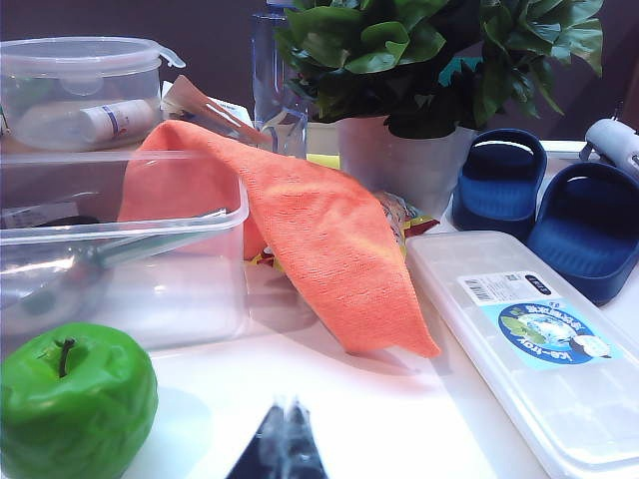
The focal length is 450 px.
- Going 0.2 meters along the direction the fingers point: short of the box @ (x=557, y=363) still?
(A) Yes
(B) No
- B
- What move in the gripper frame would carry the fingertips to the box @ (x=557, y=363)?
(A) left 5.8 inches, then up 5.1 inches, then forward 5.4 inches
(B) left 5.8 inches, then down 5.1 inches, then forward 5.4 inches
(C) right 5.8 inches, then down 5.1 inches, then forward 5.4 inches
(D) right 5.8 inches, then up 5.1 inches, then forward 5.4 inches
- C
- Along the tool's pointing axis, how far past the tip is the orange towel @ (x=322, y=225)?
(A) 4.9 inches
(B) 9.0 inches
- B
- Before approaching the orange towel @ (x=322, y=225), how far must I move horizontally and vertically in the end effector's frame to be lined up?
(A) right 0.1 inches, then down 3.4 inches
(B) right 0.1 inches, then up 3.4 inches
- A
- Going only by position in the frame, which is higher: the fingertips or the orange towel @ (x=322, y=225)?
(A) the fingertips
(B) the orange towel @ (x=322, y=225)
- B
